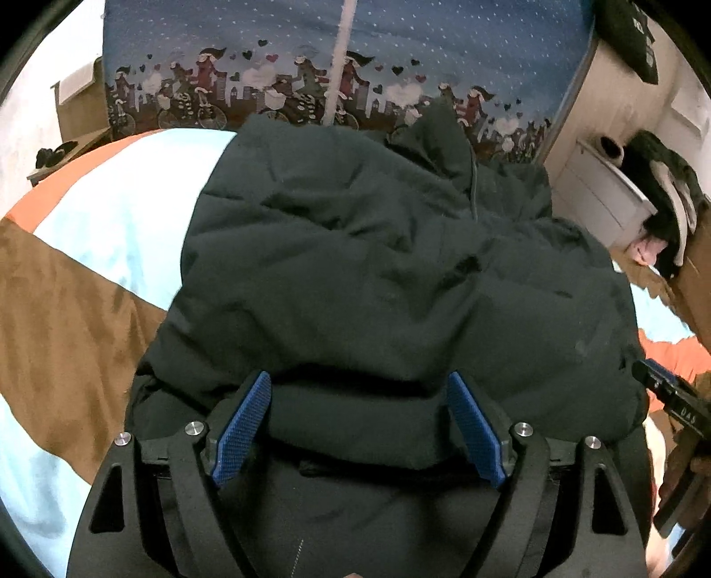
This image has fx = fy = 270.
Using depth, how far is the large dark green padded jacket near (377, 276) from the surface at (432, 192)? Report lengths in centimeters. Return JSON.
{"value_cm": 14.9}

depth of the surface at (361, 137)
Report lengths in centimeters. Return JSON.
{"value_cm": 23.3}

Can you see whether the surface at (566, 344) or the surface at (130, 297) is farther from the camera? Return JSON.
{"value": "surface at (130, 297)"}

depth of the surface at (220, 281)
Report lengths in centimeters. Return JSON.
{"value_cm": 12.4}

Please tell me the depth of the large dark green padded jacket near (377, 276) as seen from the camera. Report lengths in centimeters. Return JSON.
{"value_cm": 14.0}

Measure the straight-line distance from the surface at (256, 190) to the surface at (130, 297). Report lengths in centimeters. Return JSON.
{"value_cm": 11.9}

Give me the difference in range between the surface at (432, 192) and the surface at (292, 488), the first being farther. Report lengths in centimeters. Return JSON.
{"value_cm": 12.5}

What's the range from the camera to the surface at (256, 190)? Report lengths in centimeters. Return JSON.
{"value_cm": 15.2}

